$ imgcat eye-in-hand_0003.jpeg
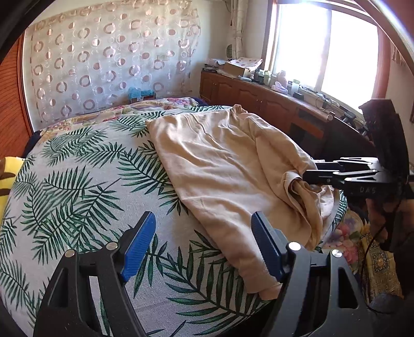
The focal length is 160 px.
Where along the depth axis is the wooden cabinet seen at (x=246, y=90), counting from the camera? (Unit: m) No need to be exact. around 1.43 metres
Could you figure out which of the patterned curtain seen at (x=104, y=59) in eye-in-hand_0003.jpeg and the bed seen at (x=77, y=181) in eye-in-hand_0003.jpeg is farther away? the patterned curtain
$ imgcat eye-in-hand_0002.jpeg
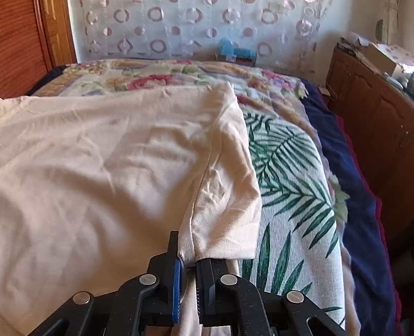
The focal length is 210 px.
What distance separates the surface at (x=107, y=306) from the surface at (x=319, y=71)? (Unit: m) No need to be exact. around 2.07 metres
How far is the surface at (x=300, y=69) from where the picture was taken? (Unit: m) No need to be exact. around 1.62 metres
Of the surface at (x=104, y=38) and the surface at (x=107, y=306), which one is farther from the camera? the surface at (x=104, y=38)
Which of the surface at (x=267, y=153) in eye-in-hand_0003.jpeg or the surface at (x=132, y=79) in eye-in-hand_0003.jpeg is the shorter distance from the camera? the surface at (x=267, y=153) in eye-in-hand_0003.jpeg
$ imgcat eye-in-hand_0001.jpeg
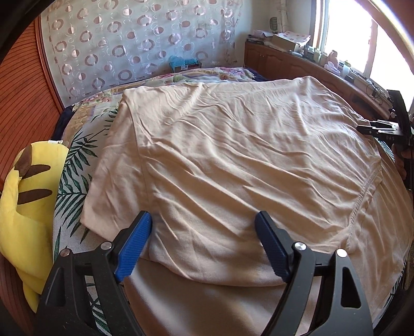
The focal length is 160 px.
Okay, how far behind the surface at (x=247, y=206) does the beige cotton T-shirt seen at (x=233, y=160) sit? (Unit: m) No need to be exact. around 0.03 metres
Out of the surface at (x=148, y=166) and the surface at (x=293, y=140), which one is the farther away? the surface at (x=293, y=140)
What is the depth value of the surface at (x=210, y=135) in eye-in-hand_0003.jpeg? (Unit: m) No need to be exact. around 0.32 metres
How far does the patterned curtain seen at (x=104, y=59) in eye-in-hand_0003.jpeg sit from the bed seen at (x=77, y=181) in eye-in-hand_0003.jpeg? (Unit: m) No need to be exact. around 1.85 metres
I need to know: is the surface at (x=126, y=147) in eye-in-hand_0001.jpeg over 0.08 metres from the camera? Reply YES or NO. YES
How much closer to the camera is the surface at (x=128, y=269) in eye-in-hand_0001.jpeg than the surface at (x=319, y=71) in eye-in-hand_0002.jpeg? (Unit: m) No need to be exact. 1.53 metres
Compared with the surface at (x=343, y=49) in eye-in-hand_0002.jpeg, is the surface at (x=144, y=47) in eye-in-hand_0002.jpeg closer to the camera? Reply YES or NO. NO
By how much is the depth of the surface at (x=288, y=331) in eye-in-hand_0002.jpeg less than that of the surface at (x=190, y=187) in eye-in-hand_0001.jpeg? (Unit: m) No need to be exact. 0.07 metres
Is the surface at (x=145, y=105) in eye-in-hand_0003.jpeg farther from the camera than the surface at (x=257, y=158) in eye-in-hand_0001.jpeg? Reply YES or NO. YES
